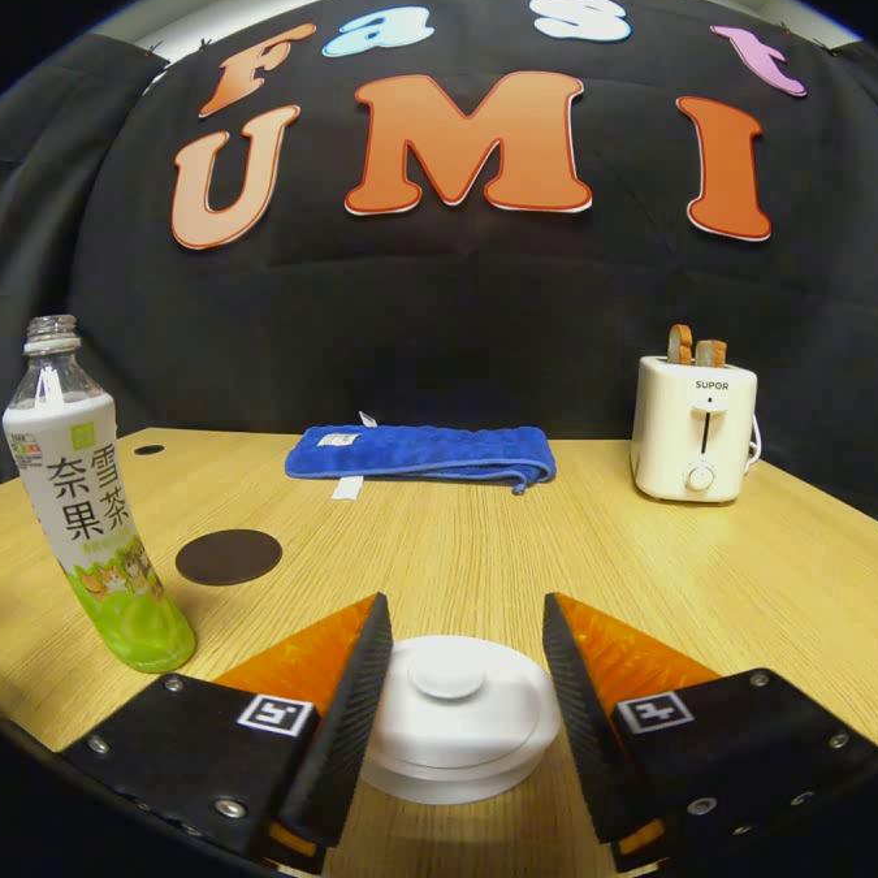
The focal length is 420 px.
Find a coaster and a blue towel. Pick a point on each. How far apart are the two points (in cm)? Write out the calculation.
Coaster: pixel (224, 557), depth ~ 29.0 cm
Blue towel: pixel (390, 450), depth ~ 53.8 cm
Offset in the image plane ~ 13.4 cm
Depth offset = 53.8 - 29.0 = 24.8 cm
Total distance = sqrt(offset in the image plane**2 + depth offset**2) = sqrt(13.4**2 + 24.8**2) = 28.2 cm
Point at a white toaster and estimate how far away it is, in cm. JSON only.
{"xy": [692, 424], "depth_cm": 39.2}
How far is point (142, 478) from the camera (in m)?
0.45
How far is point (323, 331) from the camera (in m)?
0.65
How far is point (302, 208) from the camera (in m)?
0.59
